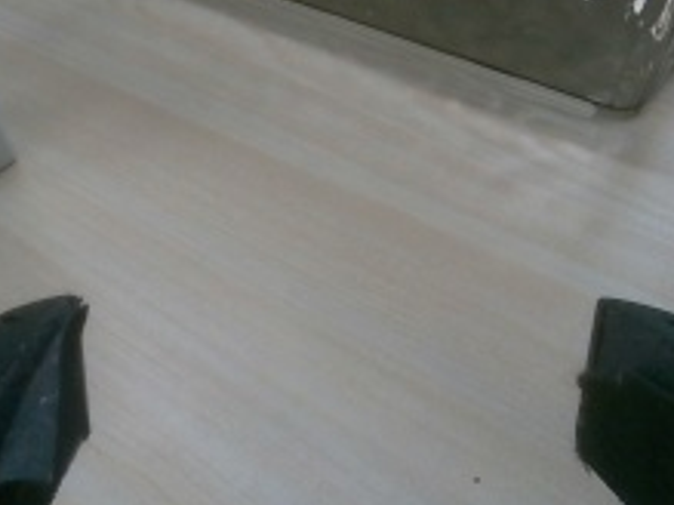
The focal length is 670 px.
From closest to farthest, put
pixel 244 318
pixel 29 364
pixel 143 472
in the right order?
pixel 29 364, pixel 143 472, pixel 244 318

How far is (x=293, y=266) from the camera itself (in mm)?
207

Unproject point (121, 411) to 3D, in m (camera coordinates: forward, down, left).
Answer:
(0.169, 0.042, 0.057)

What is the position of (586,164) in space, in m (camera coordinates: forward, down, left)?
(0.242, -0.030, -0.085)

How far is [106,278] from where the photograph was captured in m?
0.202

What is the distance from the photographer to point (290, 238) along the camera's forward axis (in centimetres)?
21.5

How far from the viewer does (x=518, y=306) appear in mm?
197

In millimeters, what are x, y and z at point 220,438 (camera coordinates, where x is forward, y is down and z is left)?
(165, 47, 30)

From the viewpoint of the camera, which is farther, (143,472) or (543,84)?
(543,84)

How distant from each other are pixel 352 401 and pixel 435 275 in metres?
0.051

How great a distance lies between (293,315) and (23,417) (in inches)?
4.83

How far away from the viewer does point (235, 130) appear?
255 millimetres

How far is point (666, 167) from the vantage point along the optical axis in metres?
0.241

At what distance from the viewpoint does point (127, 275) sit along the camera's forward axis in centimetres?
20.3

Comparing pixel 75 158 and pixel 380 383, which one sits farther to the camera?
pixel 75 158

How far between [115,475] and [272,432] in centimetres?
4.0

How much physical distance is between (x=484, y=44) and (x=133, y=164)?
14.3 cm

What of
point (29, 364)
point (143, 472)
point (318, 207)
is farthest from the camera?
point (318, 207)

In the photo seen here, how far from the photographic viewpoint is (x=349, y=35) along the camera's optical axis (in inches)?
11.91

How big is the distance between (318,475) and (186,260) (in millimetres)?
83

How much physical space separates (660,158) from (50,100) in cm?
23.3

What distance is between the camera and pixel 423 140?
251 millimetres
